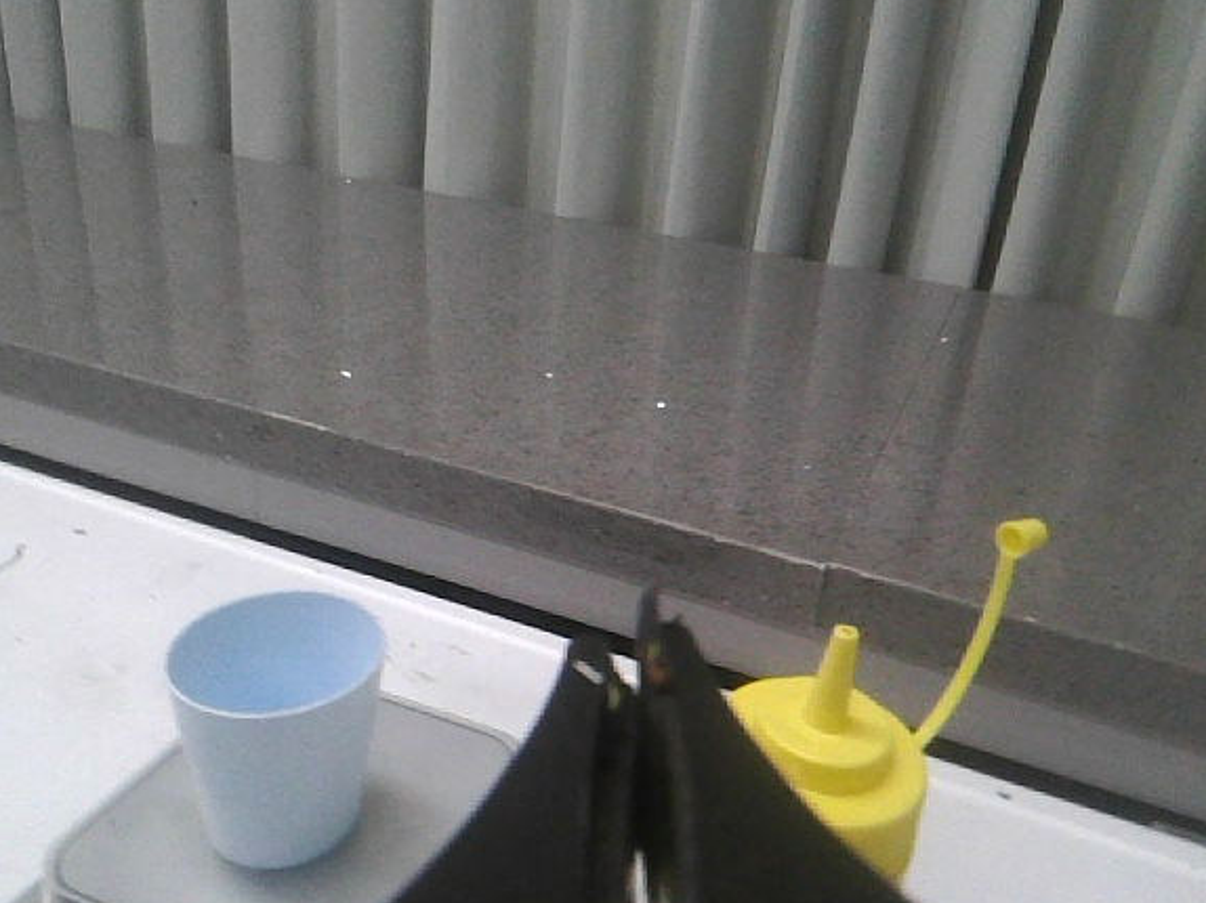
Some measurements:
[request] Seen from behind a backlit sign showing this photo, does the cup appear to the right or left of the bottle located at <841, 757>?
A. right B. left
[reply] A. right
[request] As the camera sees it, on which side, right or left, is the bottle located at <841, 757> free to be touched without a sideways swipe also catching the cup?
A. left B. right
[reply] B. right
